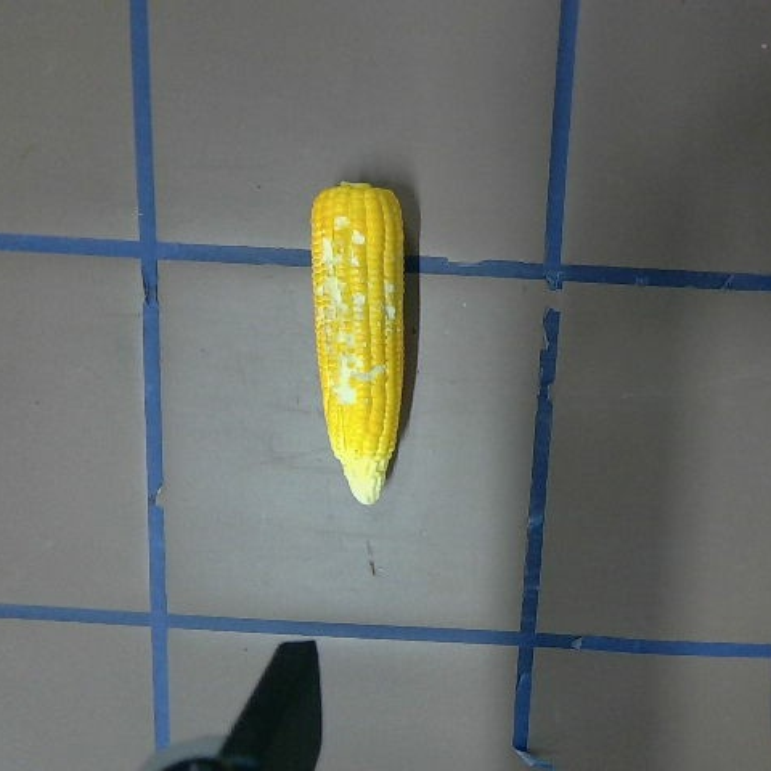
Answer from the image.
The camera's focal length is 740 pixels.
The corn @ (360,338) left of the gripper? (Y/N) -> Y.
What's the approach-axis offset to the corn @ (360,338) from the fingertips? -> 24.7 cm.
